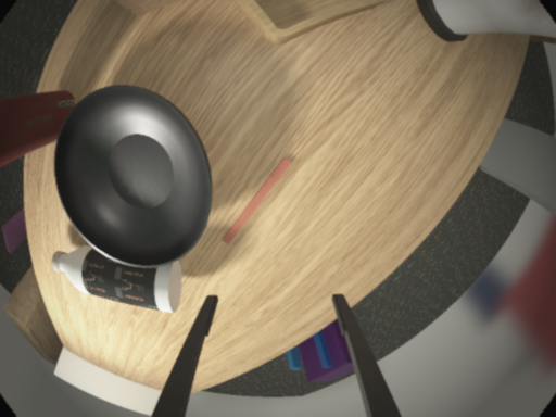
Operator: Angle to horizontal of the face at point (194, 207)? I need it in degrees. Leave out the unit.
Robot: 40
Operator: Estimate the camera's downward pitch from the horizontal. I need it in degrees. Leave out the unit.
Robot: 61
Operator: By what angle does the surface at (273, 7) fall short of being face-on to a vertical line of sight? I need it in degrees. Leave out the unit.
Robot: 0
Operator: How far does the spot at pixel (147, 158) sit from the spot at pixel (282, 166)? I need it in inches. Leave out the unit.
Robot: 5.1
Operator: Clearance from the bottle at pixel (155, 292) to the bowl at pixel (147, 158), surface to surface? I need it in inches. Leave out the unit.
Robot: 0.4
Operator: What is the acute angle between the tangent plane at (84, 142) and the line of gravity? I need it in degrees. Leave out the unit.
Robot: 52
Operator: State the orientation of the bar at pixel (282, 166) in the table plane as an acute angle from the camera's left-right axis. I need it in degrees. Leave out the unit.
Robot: 52
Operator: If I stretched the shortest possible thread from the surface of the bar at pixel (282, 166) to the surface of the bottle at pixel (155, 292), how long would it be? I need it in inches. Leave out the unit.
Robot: 2.3
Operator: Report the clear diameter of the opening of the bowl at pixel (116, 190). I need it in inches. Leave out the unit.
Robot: 6.3
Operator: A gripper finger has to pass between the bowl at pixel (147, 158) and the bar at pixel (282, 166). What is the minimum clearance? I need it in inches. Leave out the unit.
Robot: 1.6
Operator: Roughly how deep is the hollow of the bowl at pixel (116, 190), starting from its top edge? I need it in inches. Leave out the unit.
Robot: 1.7
